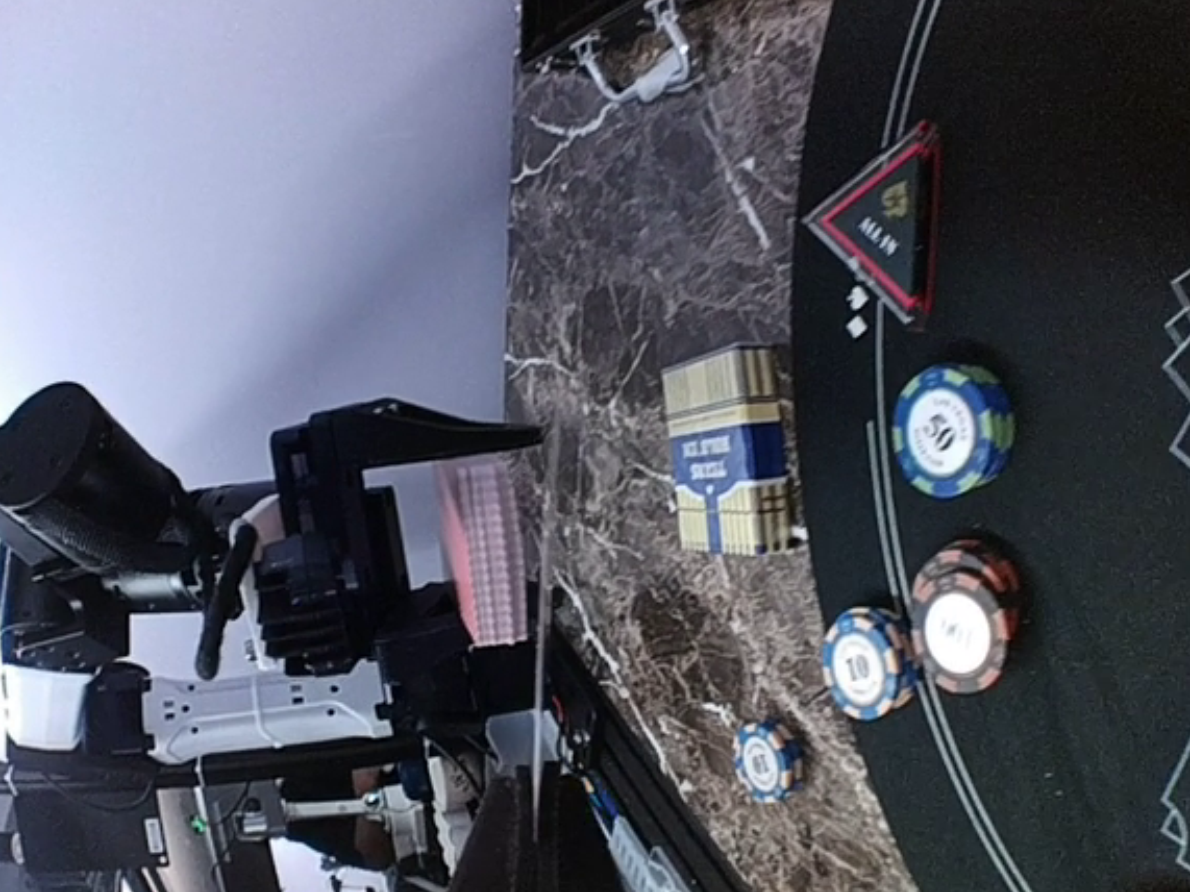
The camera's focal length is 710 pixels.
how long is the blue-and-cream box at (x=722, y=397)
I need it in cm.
8.8cm
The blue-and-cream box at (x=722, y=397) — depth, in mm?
304mm
